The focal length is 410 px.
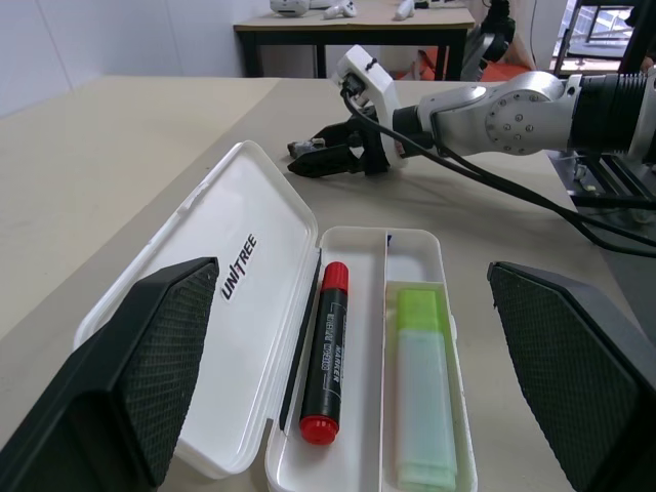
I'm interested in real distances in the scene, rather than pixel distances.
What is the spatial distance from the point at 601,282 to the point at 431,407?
161mm

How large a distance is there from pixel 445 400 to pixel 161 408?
0.163 metres

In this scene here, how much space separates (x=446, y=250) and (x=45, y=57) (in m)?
0.720

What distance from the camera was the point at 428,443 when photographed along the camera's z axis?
0.181 meters

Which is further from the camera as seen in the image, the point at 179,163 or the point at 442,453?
the point at 179,163

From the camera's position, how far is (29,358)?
0.238 metres

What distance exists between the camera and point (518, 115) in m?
0.317

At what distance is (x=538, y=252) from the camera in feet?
0.974

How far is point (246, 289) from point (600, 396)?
17.8 cm

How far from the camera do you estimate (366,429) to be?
19.7 centimetres

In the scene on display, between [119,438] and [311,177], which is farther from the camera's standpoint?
[311,177]

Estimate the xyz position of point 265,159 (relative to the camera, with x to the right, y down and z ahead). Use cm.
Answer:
(-4.2, -6.0, 27.1)

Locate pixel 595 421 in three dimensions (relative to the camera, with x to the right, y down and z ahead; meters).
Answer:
(0.042, 0.028, 0.063)

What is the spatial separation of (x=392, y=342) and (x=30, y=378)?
0.208 metres

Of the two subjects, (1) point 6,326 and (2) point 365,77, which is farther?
(2) point 365,77

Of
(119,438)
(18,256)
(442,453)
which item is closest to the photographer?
(119,438)

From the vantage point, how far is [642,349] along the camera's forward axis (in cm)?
6.1

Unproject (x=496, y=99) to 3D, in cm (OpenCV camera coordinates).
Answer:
(13.4, -11.8, 31.8)

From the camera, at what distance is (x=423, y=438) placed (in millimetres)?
183

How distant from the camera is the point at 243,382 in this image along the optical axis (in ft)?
0.633

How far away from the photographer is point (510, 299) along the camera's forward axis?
93 mm

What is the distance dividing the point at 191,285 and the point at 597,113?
0.325 m

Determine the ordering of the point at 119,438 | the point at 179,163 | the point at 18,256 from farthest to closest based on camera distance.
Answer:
1. the point at 179,163
2. the point at 18,256
3. the point at 119,438
